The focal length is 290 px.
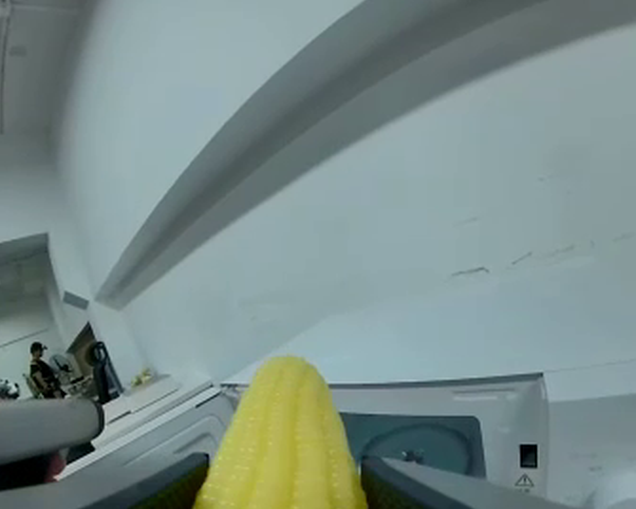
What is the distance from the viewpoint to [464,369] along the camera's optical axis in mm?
177

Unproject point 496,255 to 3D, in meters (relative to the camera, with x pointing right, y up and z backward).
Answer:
(0.349, 0.010, -0.531)

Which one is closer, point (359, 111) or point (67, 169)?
point (359, 111)

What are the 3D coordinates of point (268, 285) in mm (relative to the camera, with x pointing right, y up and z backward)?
(-160, -99, -920)

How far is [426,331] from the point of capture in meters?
0.285

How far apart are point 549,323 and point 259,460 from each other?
229mm

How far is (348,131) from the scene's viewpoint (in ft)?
2.255

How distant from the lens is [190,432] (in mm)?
276

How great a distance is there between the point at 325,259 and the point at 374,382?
572 millimetres

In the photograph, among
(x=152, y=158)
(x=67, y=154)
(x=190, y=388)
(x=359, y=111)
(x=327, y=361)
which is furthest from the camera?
(x=67, y=154)

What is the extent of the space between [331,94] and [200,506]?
0.796 m

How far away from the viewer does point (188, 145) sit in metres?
0.790

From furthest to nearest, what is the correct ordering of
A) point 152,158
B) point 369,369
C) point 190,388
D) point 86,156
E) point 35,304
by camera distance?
1. point 35,304
2. point 86,156
3. point 190,388
4. point 152,158
5. point 369,369

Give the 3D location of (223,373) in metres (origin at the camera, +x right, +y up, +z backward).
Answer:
(-0.439, -0.538, -1.194)

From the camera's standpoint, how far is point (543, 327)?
0.187 meters

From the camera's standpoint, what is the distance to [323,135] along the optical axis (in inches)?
28.70

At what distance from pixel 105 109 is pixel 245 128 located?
1.006m

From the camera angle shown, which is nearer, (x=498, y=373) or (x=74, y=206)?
(x=498, y=373)

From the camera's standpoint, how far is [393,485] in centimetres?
6.7

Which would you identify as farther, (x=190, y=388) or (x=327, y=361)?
(x=190, y=388)

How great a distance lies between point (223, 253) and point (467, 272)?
0.814 metres

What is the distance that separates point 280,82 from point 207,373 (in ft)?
4.174

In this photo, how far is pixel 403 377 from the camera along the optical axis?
0.200 meters
